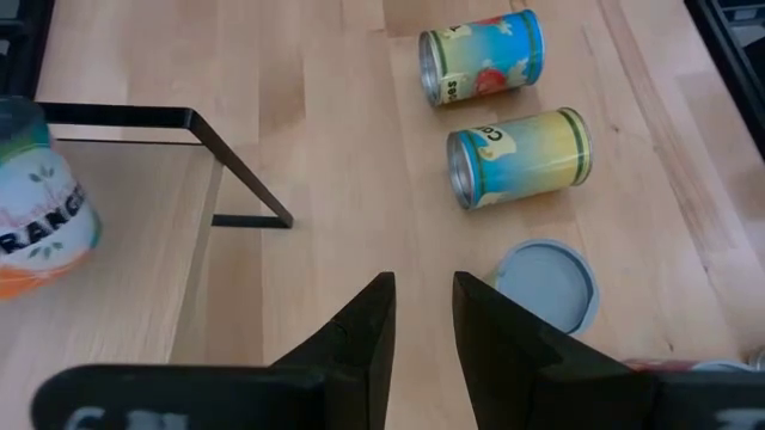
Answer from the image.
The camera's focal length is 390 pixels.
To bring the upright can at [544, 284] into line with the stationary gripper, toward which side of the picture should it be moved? left
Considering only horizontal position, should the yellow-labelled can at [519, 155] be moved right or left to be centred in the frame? left
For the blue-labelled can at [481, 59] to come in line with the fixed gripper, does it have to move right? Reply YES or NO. NO
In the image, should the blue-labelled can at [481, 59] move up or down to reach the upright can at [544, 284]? down
